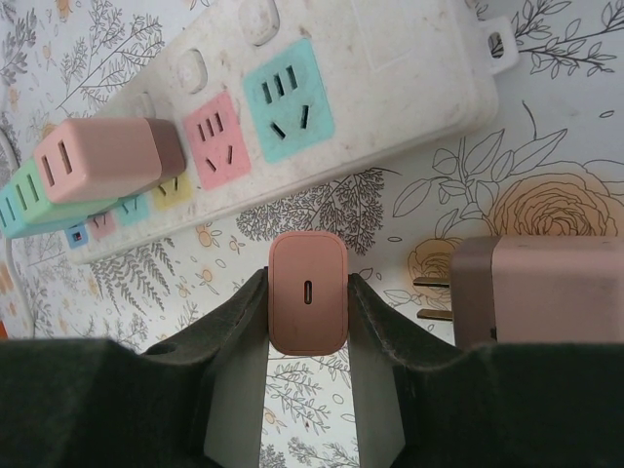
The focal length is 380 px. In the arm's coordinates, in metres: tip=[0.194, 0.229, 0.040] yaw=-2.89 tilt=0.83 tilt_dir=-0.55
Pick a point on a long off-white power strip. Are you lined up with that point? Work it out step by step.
Long off-white power strip: pixel (287, 95)
Going straight down, the gripper lands at: (351, 259)
Gap right in the picture ≈ -0.010 m
Gap up in the picture ≈ 0.069 m
Picture right, in the arm's axes = (cos(yaw), sin(yaw)) = (cos(-2.89), sin(-2.89)) = (-0.969, -0.249)
Picture up, in the arm's axes = (-sin(yaw), cos(yaw)) = (0.249, -0.969)
Move = gap right × picture right + gap up × picture up = -0.010 × (-0.969, -0.249) + 0.069 × (0.249, -0.969) = (0.027, -0.064) m
New position = tip + move = (0.194, 0.229) + (0.027, -0.064) = (0.221, 0.165) m
Length of the move = √(0.027² + (-0.064)²) = 0.069 m
Lined up (within 0.02 m)? 0.069 ≥ 0.02, so no
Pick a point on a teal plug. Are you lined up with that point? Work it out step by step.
Teal plug: pixel (35, 205)
Going straight down, the gripper lands at: (351, 259)
Gap right in the picture ≈ -0.121 m
Gap up in the picture ≈ 0.022 m
Picture right, in the arm's axes = (cos(yaw), sin(yaw)) = (cos(-2.89), sin(-2.89)) = (-0.969, -0.249)
Picture up, in the arm's axes = (-sin(yaw), cos(yaw)) = (0.249, -0.969)
Move = gap right × picture right + gap up × picture up = -0.121 × (-0.969, -0.249) + 0.022 × (0.249, -0.969) = (0.123, 0.009) m
New position = tip + move = (0.194, 0.229) + (0.123, 0.009) = (0.317, 0.238) m
Length of the move = √(0.123² + 0.009²) = 0.123 m
Lined up (within 0.02 m)? 0.123 ≥ 0.02, so no
